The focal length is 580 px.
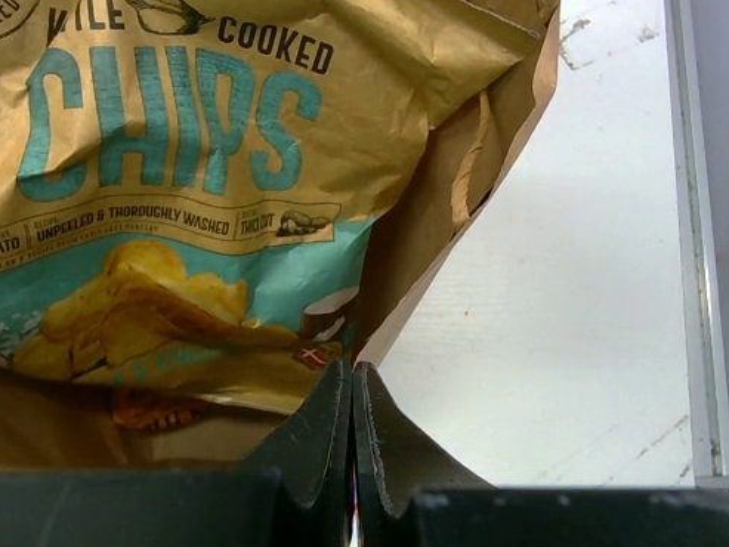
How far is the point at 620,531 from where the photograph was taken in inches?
1.23

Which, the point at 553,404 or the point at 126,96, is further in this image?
the point at 553,404

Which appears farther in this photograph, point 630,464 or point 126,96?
point 630,464

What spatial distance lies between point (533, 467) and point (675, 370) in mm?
139

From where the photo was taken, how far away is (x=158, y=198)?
0.744 feet

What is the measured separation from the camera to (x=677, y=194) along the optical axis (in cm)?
48.9

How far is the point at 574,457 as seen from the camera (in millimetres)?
432

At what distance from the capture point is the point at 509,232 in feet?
1.516

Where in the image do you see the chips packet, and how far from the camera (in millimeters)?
[167,164], 217 millimeters

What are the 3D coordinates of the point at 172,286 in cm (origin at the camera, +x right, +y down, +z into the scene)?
(-8.2, 0.5, 24.7)

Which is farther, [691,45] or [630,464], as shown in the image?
[691,45]

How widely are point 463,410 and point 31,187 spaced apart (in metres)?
0.331

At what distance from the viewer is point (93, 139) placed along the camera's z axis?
191 millimetres

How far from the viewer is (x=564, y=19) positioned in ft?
1.655

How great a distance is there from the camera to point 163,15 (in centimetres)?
19.6

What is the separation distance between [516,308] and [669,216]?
15.3 cm

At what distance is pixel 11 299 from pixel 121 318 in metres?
0.059

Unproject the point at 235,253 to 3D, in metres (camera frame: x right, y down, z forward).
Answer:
(-0.055, -0.008, 0.248)
